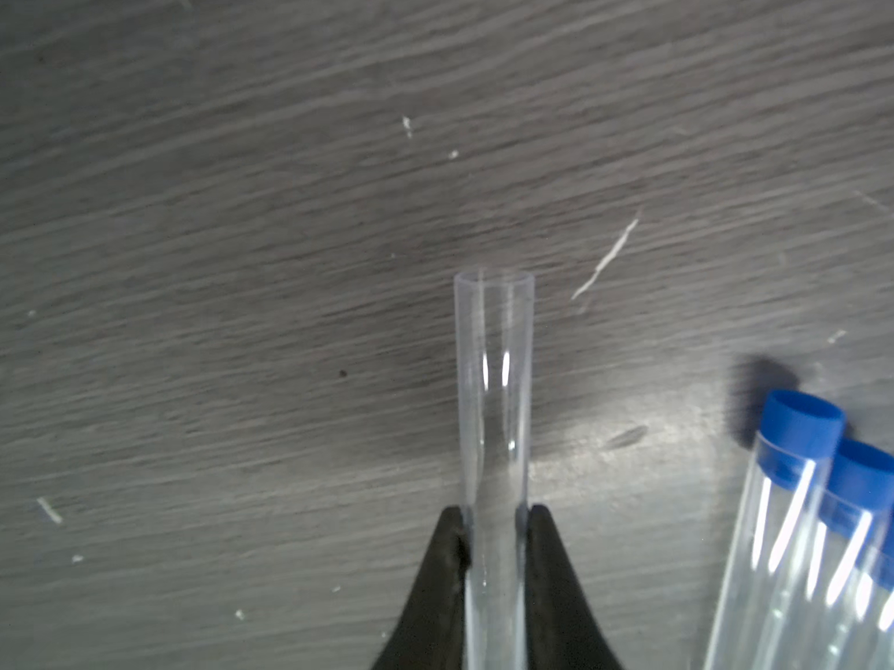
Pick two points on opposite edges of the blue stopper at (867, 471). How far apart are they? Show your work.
Actual size ≈ 1.5 cm
Edge pixels: (855, 506), (876, 448)
Size in pixels = √((876 − 855)² + (506 − 448)²) = 62 px
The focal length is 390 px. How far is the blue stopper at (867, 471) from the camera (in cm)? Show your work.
Depth = focal length × actual size ÷ size in pixels = 390 × 1.5 ÷ 62 = 9.4 cm
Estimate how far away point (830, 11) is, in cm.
8.2
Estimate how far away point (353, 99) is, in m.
0.091
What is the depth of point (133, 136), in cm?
9.4
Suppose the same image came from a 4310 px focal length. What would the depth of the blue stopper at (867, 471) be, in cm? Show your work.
Depth = focal length × actual size ÷ size in pixels = 4310 × 1.5 ÷ 62 = 104.3 cm
